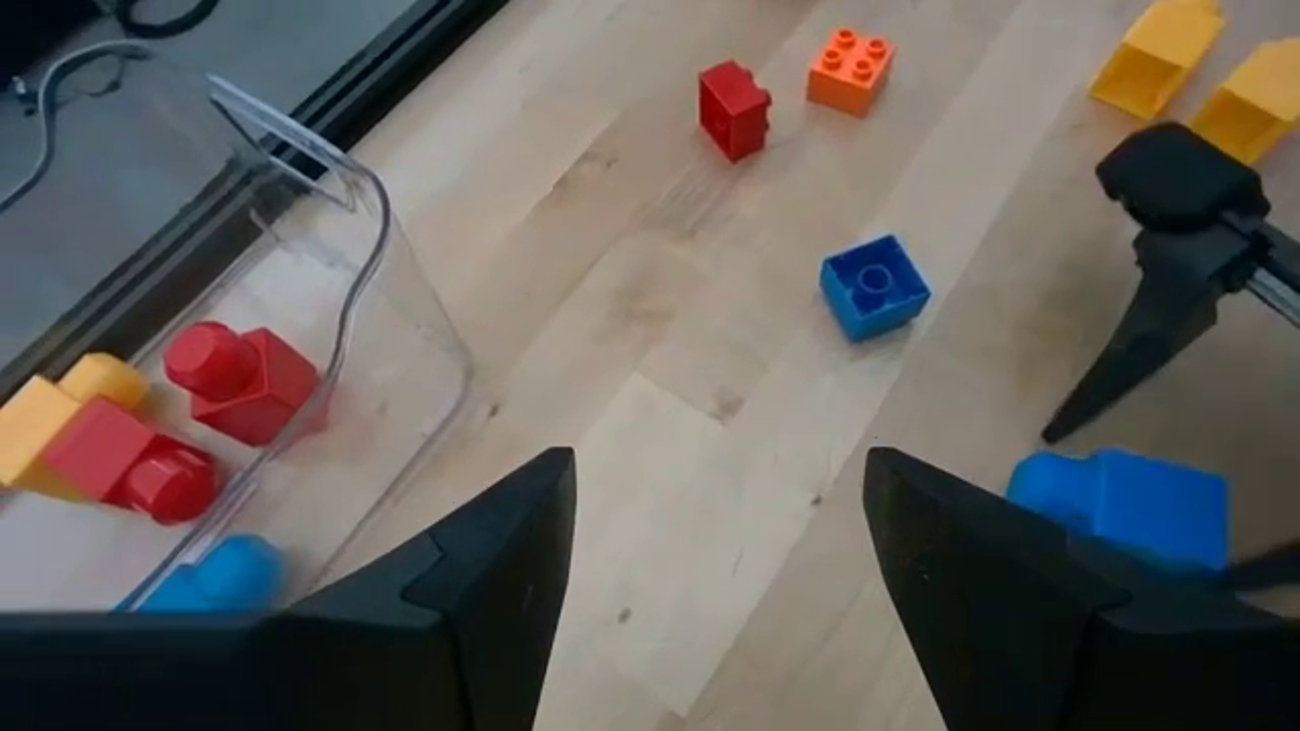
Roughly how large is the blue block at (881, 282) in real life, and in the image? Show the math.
Real size: about 3.6 cm
Opposite edges: (831, 308), (913, 267)
Apparent size = sqrt((913 - 831)^2 + (308 - 267)^2) = 92 px
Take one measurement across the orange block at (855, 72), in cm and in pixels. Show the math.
Real size: about 3.5 cm
Opposite edges: (814, 58), (884, 82)
Apparent size = sqrt((884 - 814)^2 + (82 - 58)^2) = 74 px
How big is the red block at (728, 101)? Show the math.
Real size: about 4.3 cm
Opposite edges: (704, 71), (762, 144)
Apparent size = sqrt((762 - 704)^2 + (144 - 71)^2) = 93 px
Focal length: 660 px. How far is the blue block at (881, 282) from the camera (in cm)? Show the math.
Depth = focal length * real size / apparent size = 660 * 3.6 / 92 = 25.8 cm
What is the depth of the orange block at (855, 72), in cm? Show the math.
Depth = focal length * real size / apparent size = 660 * 3.5 / 74 = 31.2 cm
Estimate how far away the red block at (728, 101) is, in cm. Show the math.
Depth = focal length * real size / apparent size = 660 * 4.3 / 93 = 30.5 cm
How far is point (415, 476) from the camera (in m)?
0.273
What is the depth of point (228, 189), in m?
0.321
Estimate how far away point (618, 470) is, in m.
0.267
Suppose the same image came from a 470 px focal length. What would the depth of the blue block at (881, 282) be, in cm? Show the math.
Depth = focal length * real size / apparent size = 470 * 3.6 / 92 = 18.4 cm
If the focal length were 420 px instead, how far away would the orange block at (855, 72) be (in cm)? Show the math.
Depth = focal length * real size / apparent size = 420 * 3.5 / 74 = 19.9 cm
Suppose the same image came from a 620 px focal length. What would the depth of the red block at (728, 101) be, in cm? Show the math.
Depth = focal length * real size / apparent size = 620 * 4.3 / 93 = 28.7 cm
